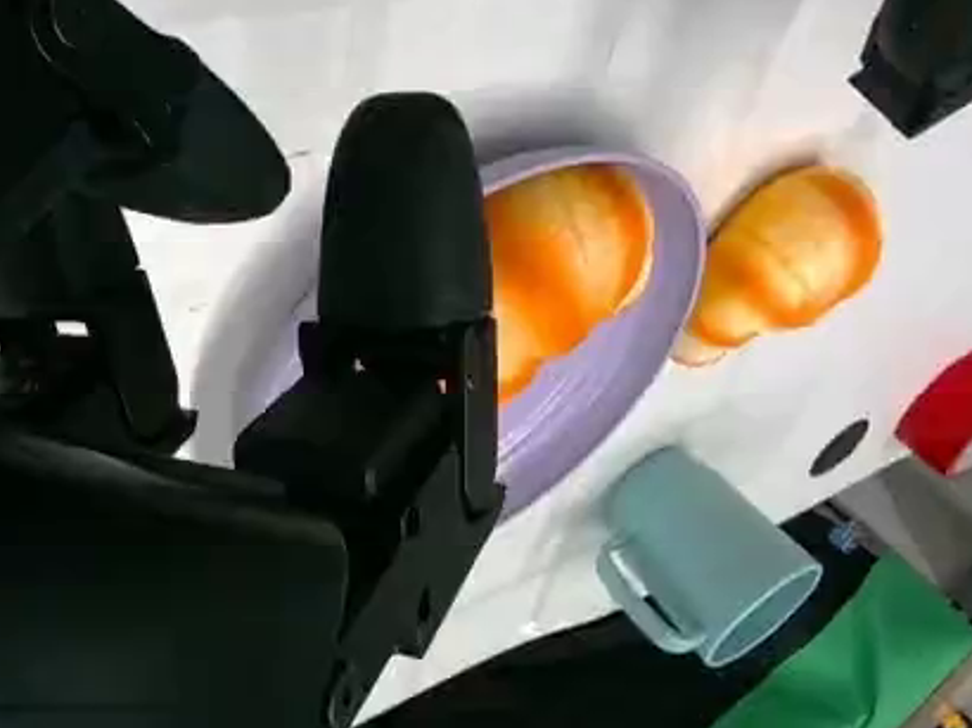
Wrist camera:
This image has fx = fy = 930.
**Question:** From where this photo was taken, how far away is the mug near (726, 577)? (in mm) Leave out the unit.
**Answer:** 465

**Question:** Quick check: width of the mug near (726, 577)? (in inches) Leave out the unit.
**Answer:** 4.6

